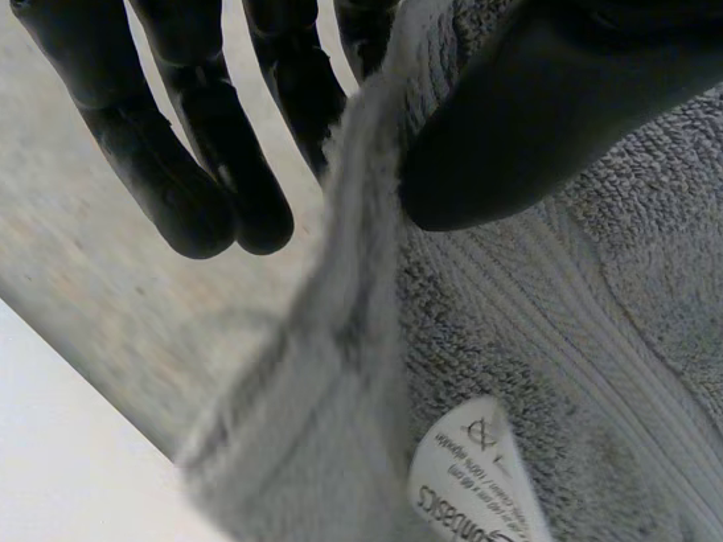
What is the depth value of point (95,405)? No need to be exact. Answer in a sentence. Point (95,405) appears at a camera distance of 62 cm.
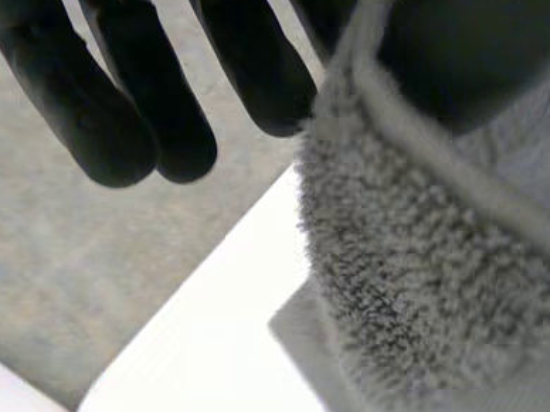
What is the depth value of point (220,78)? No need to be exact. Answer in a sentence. Point (220,78) appears at a camera distance of 68 cm.
